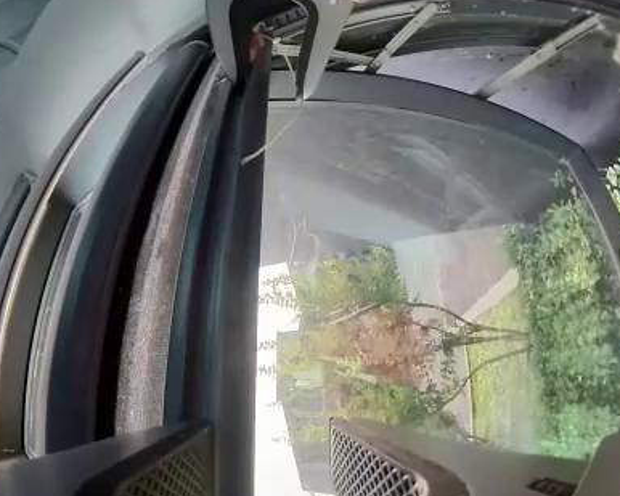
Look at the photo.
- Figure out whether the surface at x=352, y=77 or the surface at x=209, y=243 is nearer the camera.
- The surface at x=209, y=243 is closer to the camera.
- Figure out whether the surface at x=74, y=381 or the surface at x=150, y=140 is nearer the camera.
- The surface at x=74, y=381 is closer to the camera.
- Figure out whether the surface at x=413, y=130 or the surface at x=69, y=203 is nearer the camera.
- The surface at x=413, y=130 is closer to the camera.
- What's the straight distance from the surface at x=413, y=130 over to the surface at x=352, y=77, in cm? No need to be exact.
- Straight line: 16 cm.
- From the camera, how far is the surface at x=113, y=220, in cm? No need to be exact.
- That's 15 cm.
